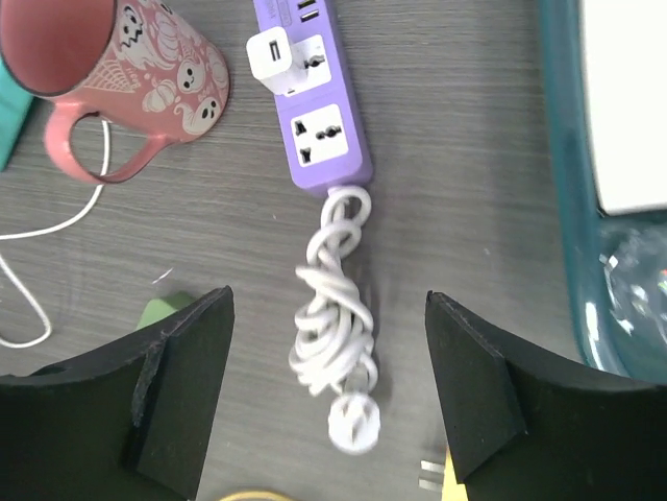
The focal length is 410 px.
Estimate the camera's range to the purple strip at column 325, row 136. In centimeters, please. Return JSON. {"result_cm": 26.0}
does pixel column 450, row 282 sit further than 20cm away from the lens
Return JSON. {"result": true}
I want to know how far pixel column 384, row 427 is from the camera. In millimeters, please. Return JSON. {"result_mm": 290}
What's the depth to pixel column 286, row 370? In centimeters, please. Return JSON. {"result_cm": 31.0}
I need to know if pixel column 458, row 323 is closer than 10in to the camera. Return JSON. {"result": true}
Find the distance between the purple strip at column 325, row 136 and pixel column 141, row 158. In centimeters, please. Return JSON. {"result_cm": 13.1}
